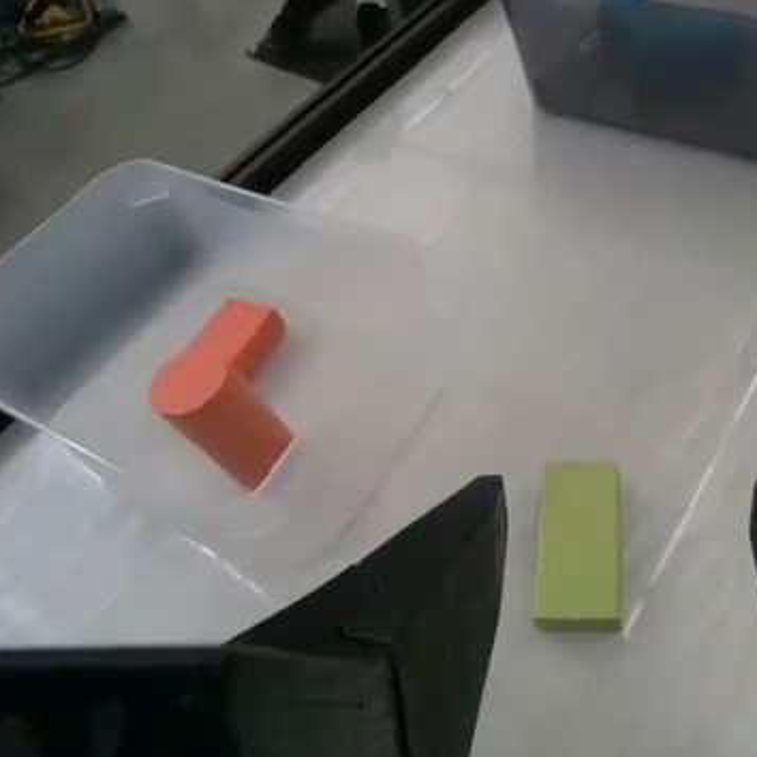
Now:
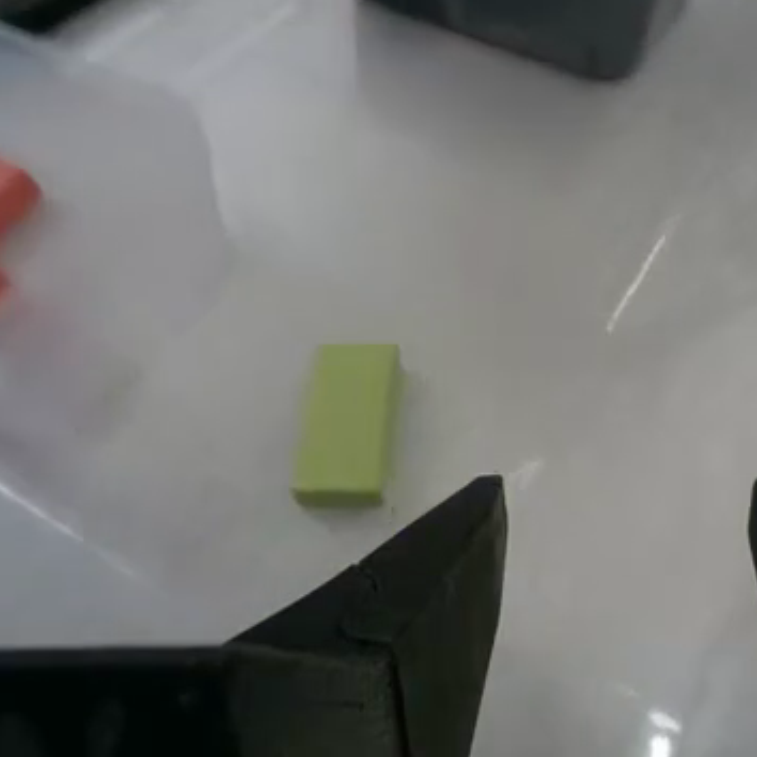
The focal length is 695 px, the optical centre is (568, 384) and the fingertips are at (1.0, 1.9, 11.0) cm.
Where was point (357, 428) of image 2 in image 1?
[590, 552]
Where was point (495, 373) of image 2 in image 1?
[714, 485]
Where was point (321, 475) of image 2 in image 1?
[561, 603]
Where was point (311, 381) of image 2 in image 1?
[541, 504]
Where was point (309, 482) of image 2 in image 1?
[549, 611]
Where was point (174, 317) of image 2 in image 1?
[408, 438]
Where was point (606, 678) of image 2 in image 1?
out of view
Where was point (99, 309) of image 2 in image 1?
[345, 434]
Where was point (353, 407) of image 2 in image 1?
[585, 530]
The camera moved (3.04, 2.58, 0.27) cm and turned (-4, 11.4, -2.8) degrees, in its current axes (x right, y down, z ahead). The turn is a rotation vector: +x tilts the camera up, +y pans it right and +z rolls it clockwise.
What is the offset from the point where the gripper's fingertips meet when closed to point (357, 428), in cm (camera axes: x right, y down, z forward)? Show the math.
Match in image 1: (590, 552)
Lens distortion: small
Without the rotation = (590, 552) rotated by (4, -11.4, 2.8) degrees = (444, 501)
Shift in x = 444 - 357 = 87 px
Pixels from centre = 444 - 568 = -124 px
Depth = (focal length * move right - pixels from centre * move ahead) / shift = (695 * 3.04 - (-124) * 0.27) / 87 = (2112.8 - (-33.48)) / 87 = 2146.28 / 87 = 24.7 cm
Right of the camera = (x - centre x) * depth / focal length = (357 - 568) * 24.7 / 695 = -7.5 cm
Down from the camera = (y - centre y) * depth / focal length = (428 - 384) * 24.7 / 695 = 1.6 cm
Offset = (right, down, depth) - fingertips = (-7.5, 1.6, 24.7) - (1.0, 1.9, 11.0) = (-8.5, -0.3, 13.7) cm
Would closing now pinch that exact spot? no
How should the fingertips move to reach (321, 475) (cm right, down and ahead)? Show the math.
Match in image 1: (561, 603)
Lens distortion: small
Without the rotation = (561, 603) rotated by (4, -11.4, 2.8) degrees = (412, 551)
Shift in x = 412 - 321 = 91 px
Pixels from centre = 412 - 568 = -156 px
Depth = (focal length * move right - pixels from centre * move ahead) / shift = (695 * 3.04 - (-156) * 0.27) / 91 = (2112.8 - (-42.12)) / 91 = 2154.92 / 91 = 23.7 cm
Right of the camera = (x - centre x) * depth / focal length = (321 - 568) * 23.7 / 695 = -8.4 cm
Down from the camera = (y - centre y) * depth / focal length = (475 - 384) * 23.7 / 695 = 3.1 cm
Offset = (right, down, depth) - fingertips = (-8.4, 3.1, 23.7) - (1.0, 1.9, 11.0) = (-9.4, 1.2, 12.7) cm
Would closing now pinch that exact spot? no
